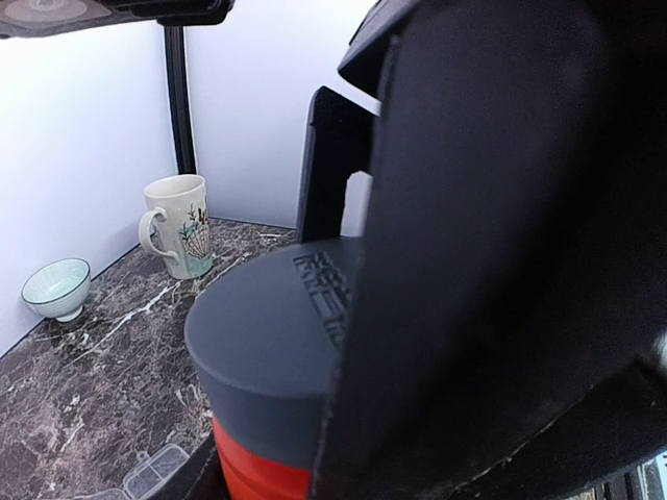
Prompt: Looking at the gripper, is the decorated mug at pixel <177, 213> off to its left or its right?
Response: left

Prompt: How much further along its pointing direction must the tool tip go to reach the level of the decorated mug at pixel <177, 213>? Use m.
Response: 0.369 meters

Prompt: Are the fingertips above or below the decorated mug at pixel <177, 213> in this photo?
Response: below

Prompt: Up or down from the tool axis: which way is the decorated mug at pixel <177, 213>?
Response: down

